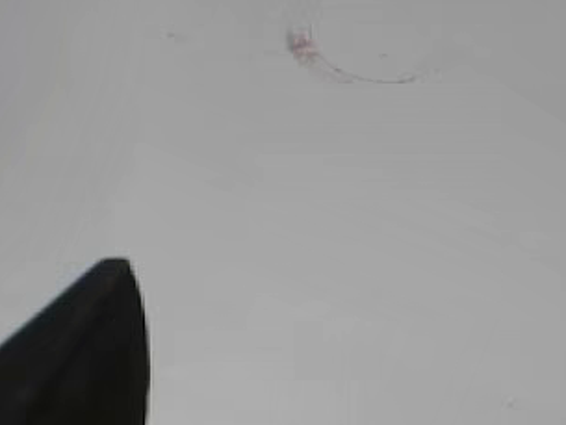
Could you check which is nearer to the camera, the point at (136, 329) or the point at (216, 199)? point at (136, 329)
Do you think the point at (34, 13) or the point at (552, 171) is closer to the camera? point at (552, 171)
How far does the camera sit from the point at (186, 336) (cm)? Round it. 36
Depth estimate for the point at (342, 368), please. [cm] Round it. 35
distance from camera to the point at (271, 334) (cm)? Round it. 36
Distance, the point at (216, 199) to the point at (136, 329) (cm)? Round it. 28
